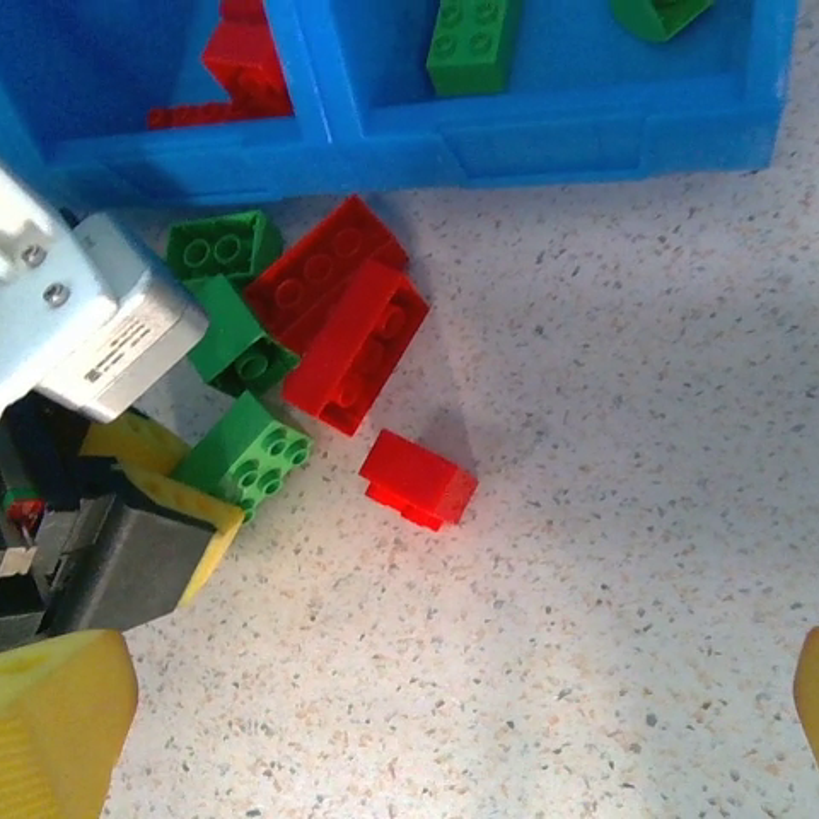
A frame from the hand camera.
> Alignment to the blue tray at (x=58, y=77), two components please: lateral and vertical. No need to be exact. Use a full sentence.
The end effector points straight at the blue tray at (x=58, y=77) after shifting 0.18m left and 0.08m up.
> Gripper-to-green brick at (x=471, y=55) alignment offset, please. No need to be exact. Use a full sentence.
Depth aside, aligning with the green brick at (x=471, y=55) needs a move of 0.01m right and 0.08m up.
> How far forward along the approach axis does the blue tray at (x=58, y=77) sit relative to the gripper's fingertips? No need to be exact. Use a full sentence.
Looking down the gripper's axis, the fingertips are behind the blue tray at (x=58, y=77) by 0.26m.
